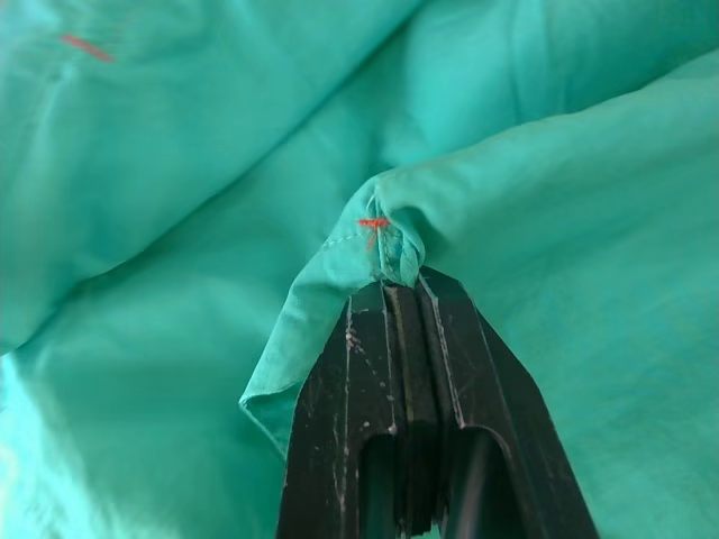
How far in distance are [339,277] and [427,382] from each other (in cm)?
3.5

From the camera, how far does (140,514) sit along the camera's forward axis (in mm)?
85

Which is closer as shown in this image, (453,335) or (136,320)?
(453,335)

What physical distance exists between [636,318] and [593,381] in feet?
0.057

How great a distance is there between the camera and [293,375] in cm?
9.3

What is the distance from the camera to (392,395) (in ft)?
0.198

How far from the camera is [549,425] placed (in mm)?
59

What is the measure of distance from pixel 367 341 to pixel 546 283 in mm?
54

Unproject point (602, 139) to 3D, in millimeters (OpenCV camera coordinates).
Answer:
(49, -25, 88)

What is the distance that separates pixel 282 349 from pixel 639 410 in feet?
0.256

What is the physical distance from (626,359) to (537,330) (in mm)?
20

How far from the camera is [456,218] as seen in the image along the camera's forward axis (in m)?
0.088

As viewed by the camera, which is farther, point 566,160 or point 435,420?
point 566,160

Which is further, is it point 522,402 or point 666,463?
point 666,463

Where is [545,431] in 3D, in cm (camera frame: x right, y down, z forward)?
(2.5, 2.2, 5.8)

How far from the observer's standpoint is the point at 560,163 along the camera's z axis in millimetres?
87

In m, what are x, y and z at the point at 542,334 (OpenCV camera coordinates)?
(0.043, 0.016, 0.103)

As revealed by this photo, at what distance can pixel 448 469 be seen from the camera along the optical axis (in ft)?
0.202

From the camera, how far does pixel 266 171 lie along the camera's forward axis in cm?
11.8

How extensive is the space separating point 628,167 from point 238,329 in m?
0.093

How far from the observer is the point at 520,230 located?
93 millimetres
